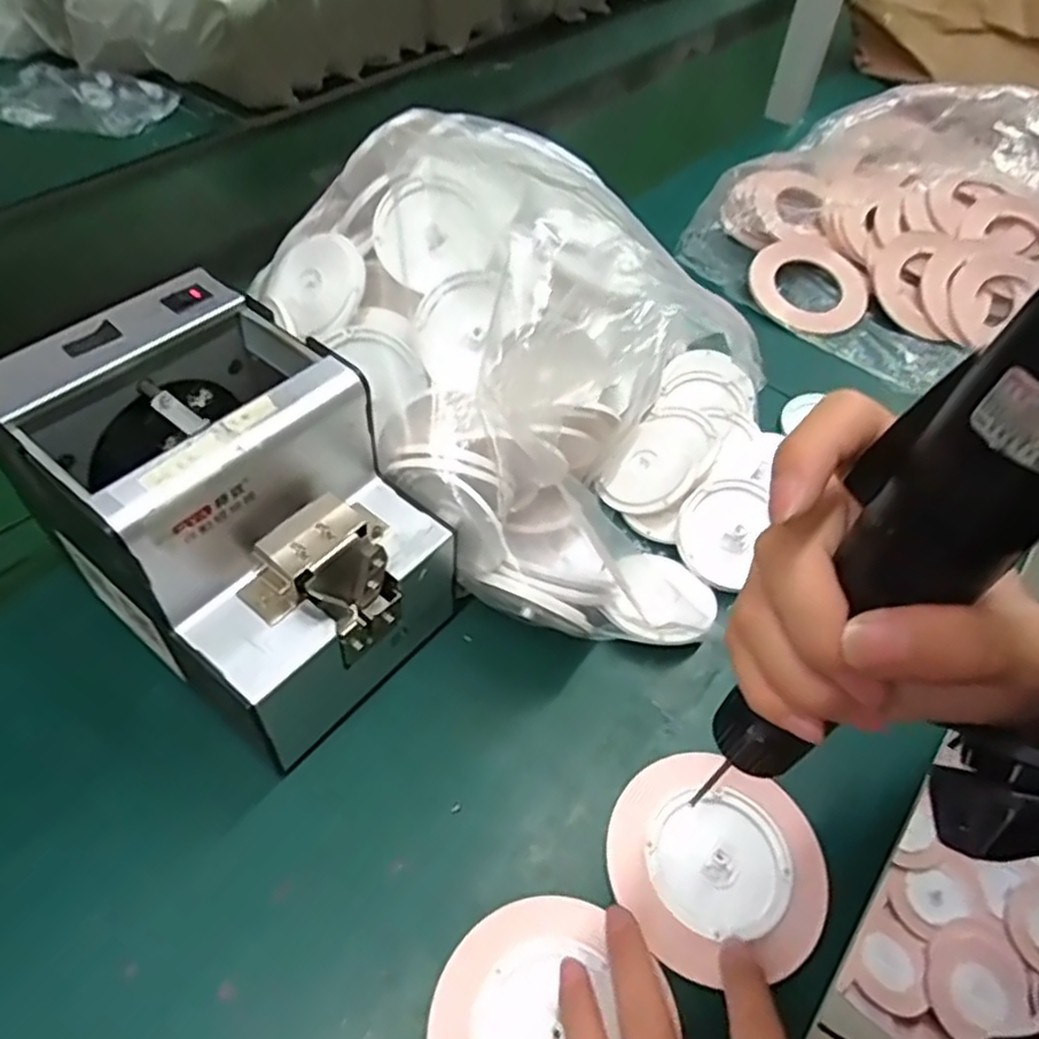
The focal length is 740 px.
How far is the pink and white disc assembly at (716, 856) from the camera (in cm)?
35.1
